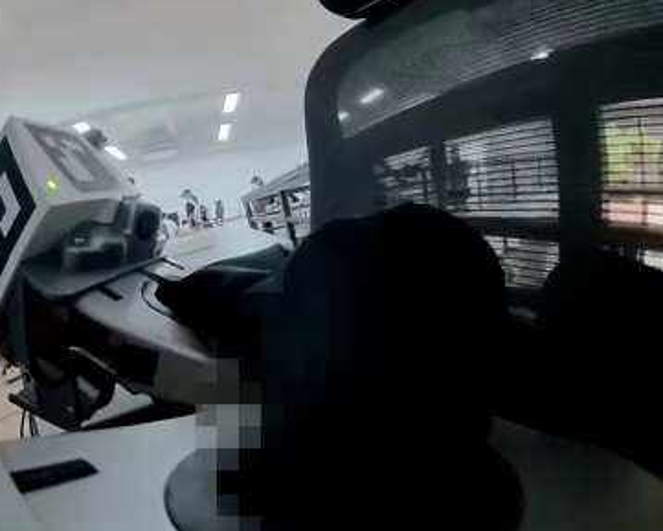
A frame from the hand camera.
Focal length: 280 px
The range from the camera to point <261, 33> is 2.42 m.
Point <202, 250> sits 1.11 m from the camera.
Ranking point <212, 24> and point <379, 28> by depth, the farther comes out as point <212, 24>.
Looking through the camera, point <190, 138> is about 5.06 m away.
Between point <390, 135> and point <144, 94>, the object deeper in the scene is point <144, 94>.
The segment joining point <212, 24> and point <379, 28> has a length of 3.23 m.
